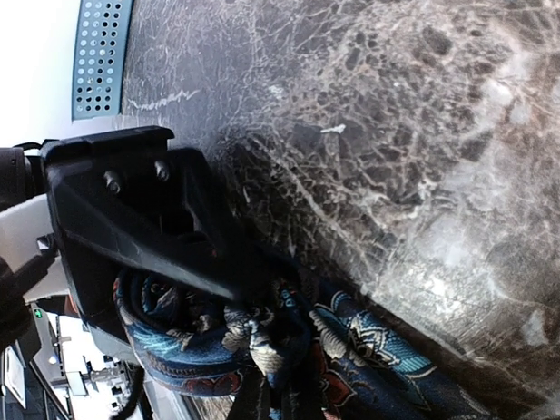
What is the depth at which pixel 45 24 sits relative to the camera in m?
0.44

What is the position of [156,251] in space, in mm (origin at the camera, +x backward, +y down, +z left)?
(-85, 12, 36)

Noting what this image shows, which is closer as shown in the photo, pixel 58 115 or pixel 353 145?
pixel 353 145

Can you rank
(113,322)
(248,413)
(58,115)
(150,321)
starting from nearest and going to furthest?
(248,413), (150,321), (113,322), (58,115)

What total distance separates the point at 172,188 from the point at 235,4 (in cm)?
8.3

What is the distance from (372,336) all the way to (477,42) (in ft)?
0.21

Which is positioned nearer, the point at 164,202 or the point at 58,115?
the point at 164,202

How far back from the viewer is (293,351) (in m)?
0.07

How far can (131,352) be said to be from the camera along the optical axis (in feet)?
0.34

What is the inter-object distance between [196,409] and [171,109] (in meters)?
0.25

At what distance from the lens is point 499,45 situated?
1.57 inches

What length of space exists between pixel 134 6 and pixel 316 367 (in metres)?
0.49

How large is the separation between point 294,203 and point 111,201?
0.06 meters

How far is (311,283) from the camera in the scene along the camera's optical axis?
86 millimetres

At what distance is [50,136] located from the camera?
56.1 centimetres

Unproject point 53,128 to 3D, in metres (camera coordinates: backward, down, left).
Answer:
(-0.556, -0.186, 0.511)

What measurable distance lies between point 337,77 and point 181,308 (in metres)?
0.08

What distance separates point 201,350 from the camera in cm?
7.9

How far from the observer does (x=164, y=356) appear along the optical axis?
8.1cm

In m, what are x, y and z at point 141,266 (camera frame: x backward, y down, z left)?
(-0.087, 0.017, 0.042)

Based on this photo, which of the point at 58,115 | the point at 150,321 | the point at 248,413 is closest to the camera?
the point at 248,413

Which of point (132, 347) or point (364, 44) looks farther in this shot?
point (132, 347)

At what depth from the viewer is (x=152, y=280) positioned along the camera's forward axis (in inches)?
3.52
